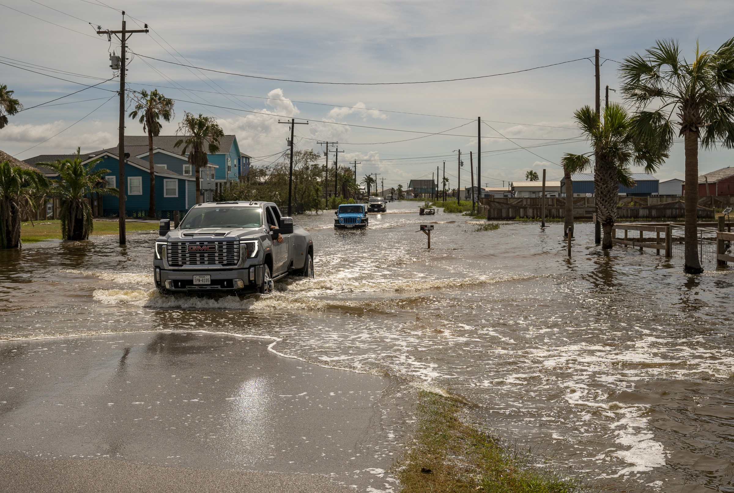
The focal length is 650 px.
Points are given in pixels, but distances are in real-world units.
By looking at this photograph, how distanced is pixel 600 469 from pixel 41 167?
2493 inches

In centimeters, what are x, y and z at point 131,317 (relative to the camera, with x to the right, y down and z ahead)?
(-419, 126, 1159)

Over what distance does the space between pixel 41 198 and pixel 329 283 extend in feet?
114

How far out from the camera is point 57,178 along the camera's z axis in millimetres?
54844

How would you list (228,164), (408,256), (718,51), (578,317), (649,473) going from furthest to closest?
(228,164), (408,256), (718,51), (578,317), (649,473)

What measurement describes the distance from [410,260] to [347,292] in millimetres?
8283

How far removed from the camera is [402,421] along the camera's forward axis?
19.5 ft

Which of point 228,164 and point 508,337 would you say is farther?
point 228,164

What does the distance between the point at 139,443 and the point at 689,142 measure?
17.4 m

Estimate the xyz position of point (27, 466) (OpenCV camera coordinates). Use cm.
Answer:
(-249, 161, 477)

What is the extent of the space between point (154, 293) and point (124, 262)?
8.49m

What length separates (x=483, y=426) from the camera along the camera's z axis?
5898mm

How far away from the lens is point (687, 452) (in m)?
5.30

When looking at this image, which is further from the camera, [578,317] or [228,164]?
[228,164]

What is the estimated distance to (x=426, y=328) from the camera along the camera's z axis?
10.8 meters

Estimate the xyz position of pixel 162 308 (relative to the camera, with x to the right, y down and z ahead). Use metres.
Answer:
(-3.94, 1.19, 12.55)

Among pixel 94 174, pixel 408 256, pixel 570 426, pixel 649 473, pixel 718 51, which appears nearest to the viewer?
pixel 649 473

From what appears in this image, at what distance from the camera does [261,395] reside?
6668mm

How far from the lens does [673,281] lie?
17.1m

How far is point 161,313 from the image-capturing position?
12.0m

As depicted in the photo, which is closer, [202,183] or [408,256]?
[408,256]

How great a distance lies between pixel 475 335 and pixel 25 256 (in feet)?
60.9

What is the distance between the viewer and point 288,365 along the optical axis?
809 centimetres
